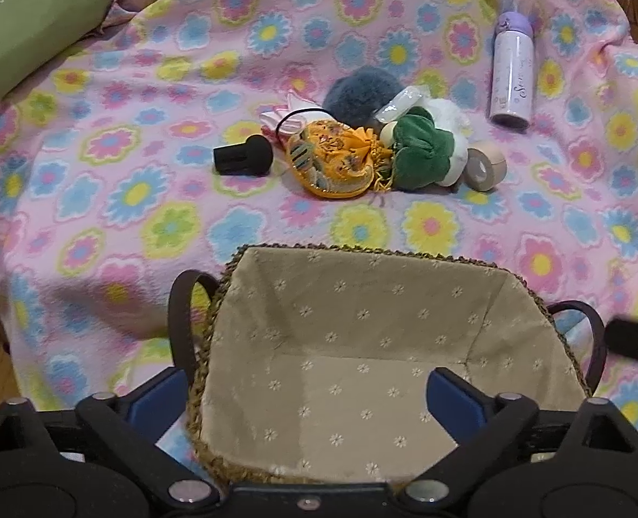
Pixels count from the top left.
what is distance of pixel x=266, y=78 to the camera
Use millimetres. 531 millimetres
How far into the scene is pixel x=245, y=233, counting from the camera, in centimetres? 32.5 centimetres
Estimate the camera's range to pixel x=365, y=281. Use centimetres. 31.0 centimetres
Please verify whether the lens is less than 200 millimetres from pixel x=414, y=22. no
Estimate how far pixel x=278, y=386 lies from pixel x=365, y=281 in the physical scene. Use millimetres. 106 millimetres
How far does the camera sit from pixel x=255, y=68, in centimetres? 52.2 centimetres
